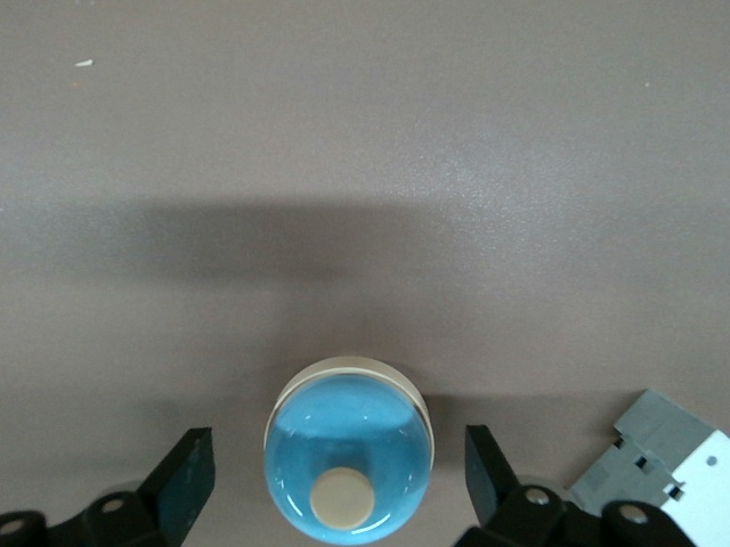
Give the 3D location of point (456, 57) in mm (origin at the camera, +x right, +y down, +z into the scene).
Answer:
(32, -78, 156)

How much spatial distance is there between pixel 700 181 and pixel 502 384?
0.104 meters

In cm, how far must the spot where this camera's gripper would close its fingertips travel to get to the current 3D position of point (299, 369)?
2.9

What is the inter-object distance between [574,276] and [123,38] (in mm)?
186

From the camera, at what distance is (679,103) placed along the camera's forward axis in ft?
0.514

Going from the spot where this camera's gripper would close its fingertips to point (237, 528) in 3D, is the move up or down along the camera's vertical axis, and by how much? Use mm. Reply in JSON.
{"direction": "down", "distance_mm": 44}

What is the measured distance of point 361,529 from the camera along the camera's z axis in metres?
0.144

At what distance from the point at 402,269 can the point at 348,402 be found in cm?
5.3

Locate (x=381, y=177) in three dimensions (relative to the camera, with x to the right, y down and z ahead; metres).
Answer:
(0.005, -0.036, 0.162)

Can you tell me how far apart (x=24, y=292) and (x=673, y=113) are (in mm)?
251

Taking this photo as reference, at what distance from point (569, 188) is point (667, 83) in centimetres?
5.0

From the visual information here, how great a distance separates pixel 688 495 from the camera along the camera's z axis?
138mm

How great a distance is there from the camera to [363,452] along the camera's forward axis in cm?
13.9

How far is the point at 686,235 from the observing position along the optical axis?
0.162m

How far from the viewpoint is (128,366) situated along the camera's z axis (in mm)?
172

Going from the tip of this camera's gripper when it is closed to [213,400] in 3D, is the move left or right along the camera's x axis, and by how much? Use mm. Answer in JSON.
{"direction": "left", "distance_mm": 50}

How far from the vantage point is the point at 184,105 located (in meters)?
0.160

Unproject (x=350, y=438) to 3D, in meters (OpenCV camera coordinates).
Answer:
(-0.005, 0.052, 0.140)

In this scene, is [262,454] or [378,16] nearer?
[378,16]

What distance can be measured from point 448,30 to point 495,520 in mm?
152

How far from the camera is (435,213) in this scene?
0.535ft

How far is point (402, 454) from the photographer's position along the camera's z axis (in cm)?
14.2

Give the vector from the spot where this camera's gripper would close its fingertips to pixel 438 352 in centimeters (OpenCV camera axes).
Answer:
(3.8, -3.0, 0.6)
